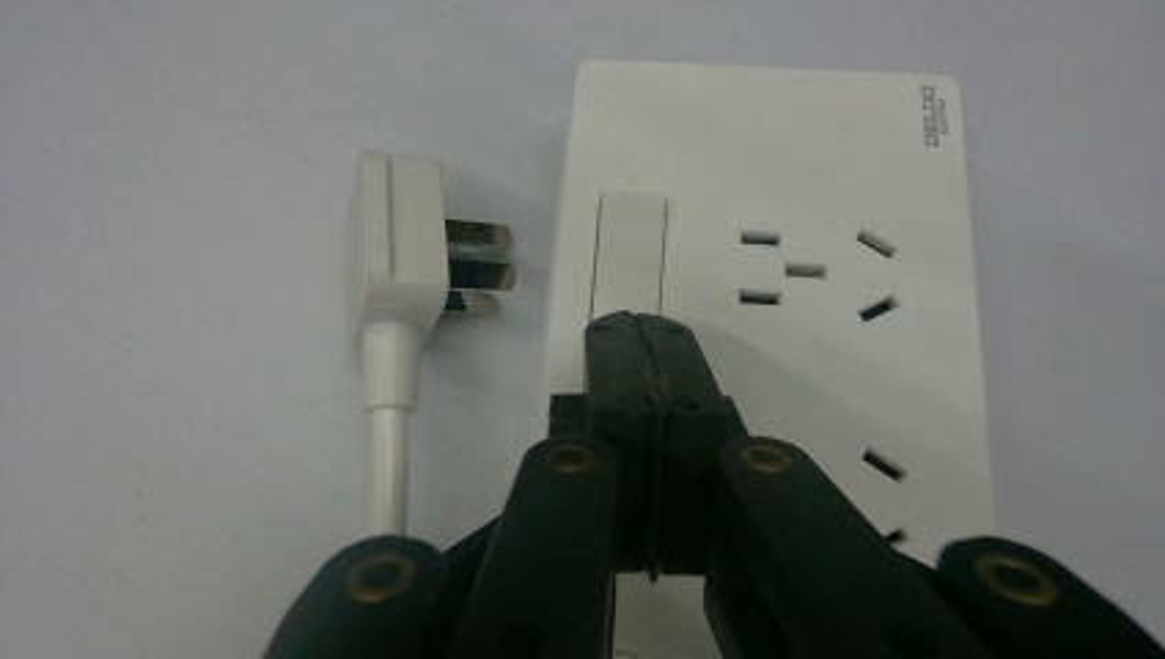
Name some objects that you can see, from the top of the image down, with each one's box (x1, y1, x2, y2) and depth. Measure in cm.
- white power strip: [539, 63, 992, 659]; 12.0 cm
- white power plug: [346, 151, 514, 535]; 11.2 cm

